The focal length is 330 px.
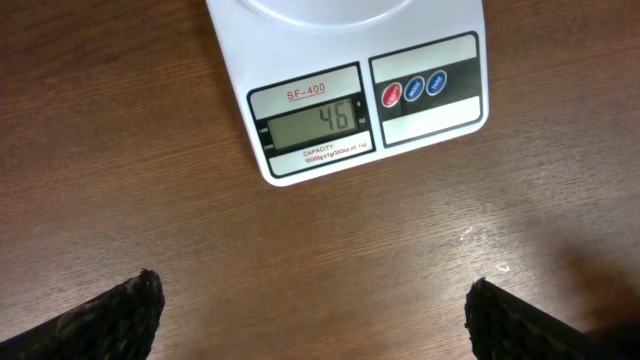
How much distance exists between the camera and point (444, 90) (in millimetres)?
200

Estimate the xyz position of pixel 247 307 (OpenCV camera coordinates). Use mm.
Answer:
(-54, 93, 239)

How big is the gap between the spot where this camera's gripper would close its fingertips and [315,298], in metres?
0.157

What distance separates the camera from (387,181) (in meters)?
0.229

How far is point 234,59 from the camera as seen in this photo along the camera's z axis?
0.586 feet

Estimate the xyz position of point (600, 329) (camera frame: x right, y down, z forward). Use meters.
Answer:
(0.241, 0.128, 0.277)

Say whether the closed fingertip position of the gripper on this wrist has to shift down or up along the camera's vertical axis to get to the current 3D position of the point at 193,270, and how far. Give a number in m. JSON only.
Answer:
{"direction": "down", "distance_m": 0.029}

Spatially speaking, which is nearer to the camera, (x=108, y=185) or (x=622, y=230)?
(x=108, y=185)

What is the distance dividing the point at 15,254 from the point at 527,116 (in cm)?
36.2

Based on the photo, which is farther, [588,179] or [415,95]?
[588,179]

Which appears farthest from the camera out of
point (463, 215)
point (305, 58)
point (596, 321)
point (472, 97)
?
point (596, 321)

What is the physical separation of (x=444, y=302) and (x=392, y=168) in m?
0.118

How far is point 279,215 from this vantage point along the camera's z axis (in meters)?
0.226

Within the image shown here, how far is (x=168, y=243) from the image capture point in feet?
0.730

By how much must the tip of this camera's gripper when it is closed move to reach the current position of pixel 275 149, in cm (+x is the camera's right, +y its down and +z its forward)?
(-2.7, -5.3, 10.3)

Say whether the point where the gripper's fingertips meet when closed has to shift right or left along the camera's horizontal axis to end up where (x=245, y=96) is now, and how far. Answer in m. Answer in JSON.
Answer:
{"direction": "left", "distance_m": 0.042}

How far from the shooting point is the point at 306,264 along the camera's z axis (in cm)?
23.6

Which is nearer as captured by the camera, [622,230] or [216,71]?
[216,71]

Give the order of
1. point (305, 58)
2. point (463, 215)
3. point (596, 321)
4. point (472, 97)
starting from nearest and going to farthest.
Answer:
point (305, 58), point (472, 97), point (463, 215), point (596, 321)

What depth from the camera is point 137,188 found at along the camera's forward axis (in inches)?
8.35

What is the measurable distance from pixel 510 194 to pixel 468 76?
99 millimetres

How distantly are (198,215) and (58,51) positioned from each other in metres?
0.127

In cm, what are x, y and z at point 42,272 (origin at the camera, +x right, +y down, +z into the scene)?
(-18.9, 6.2, 21.8)

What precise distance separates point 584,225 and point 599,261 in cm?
3.7

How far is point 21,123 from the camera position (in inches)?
7.74

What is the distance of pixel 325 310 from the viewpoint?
24.6cm
